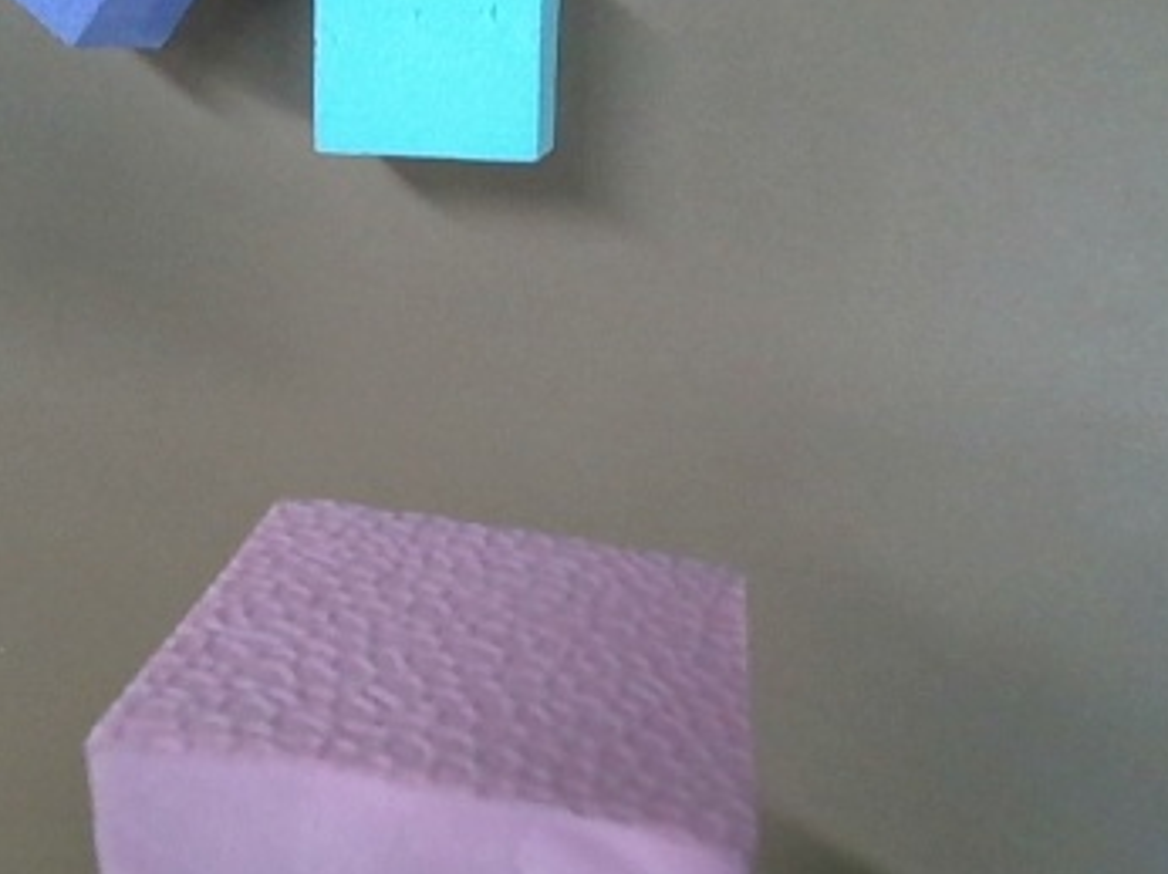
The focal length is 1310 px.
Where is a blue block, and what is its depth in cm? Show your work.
Location: (433, 11)
Endpoints: (315, 36), (555, 44)
Size in pixels = √((555 - 315)² + (44 - 36)²) = 240 px
Actual size ≈ 6.2 cm
Distance = focal length × actual size / size in pixels = 1310 × 6.2 / 240 = 33.8 cm
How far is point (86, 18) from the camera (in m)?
0.342
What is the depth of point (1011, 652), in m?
0.427
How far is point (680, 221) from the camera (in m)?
0.402
